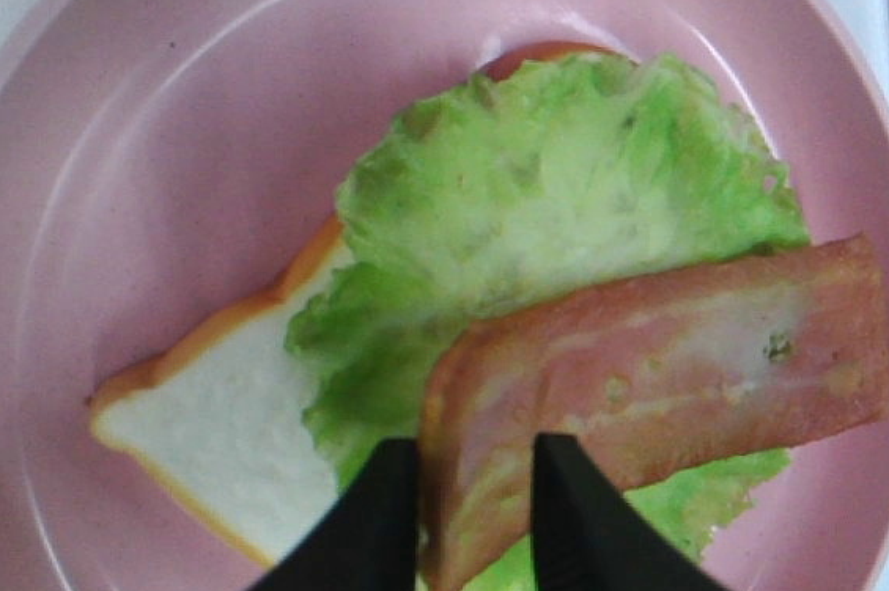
(1) To end up at the plate at column 177, row 117, should the lettuce at column 546, row 181 be nudged left or right?
Solution: left
(2) Does a forward translation of 1.8 cm carry the gripper's fingertips past the point level with the plate at column 177, row 117?
Solution: nope
(3) If the gripper moves 10 cm forward, will its fingertips overshoot the lettuce at column 546, row 181?
Solution: yep
